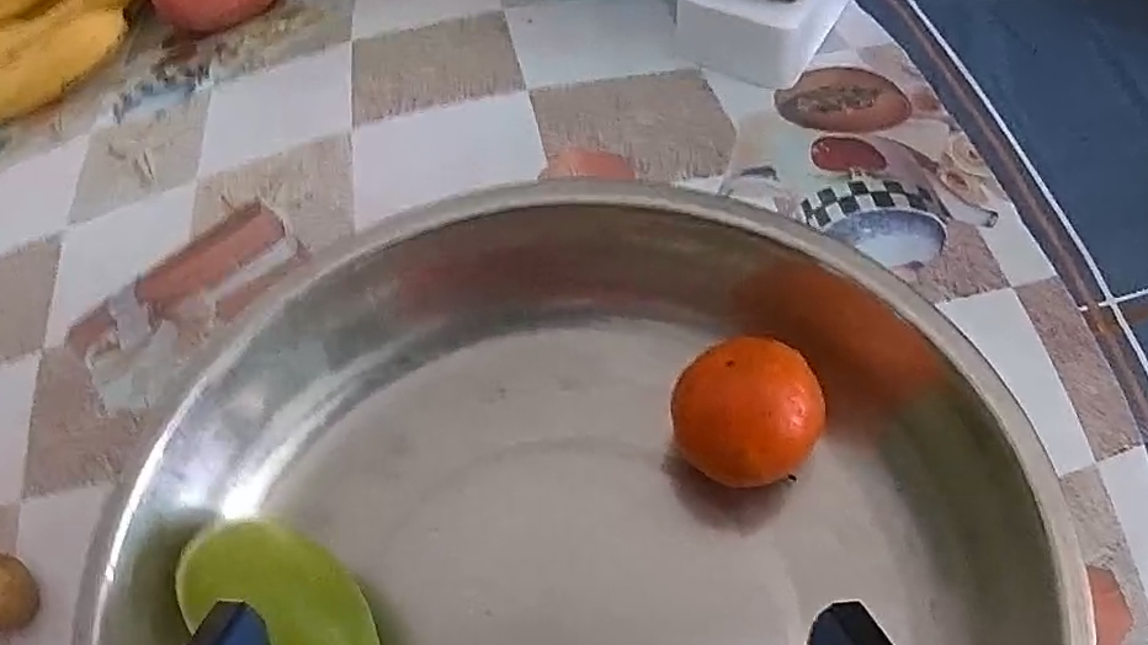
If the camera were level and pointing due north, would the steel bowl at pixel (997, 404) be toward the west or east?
east
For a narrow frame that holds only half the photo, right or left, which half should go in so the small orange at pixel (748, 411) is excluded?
left
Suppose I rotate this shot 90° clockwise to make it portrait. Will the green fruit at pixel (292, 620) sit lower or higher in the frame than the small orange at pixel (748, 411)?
higher
